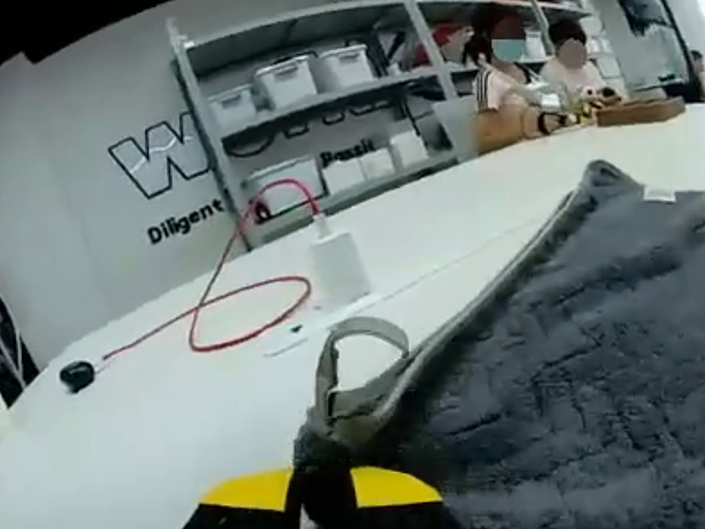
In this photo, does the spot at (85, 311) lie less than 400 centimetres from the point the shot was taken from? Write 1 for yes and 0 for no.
1
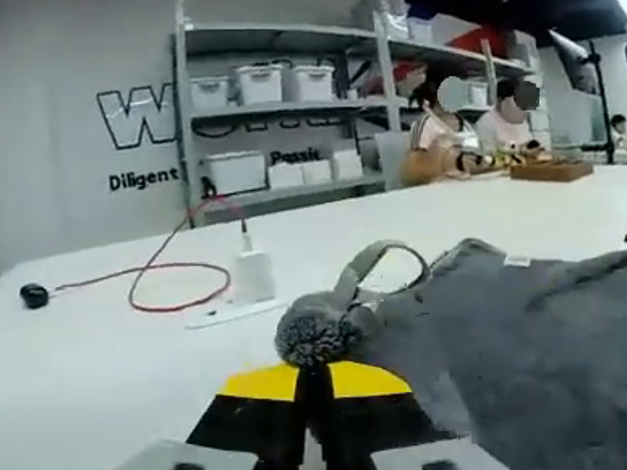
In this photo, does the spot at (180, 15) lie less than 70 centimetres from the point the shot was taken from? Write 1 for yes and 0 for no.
0
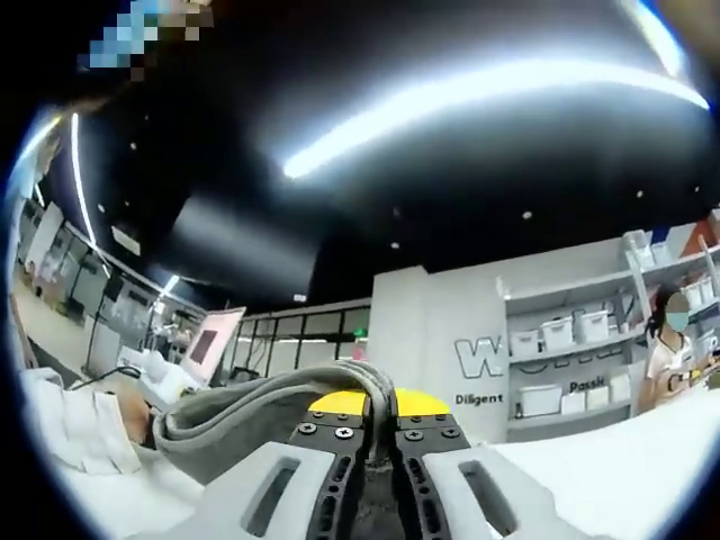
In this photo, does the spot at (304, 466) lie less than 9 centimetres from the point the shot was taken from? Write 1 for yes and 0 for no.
1
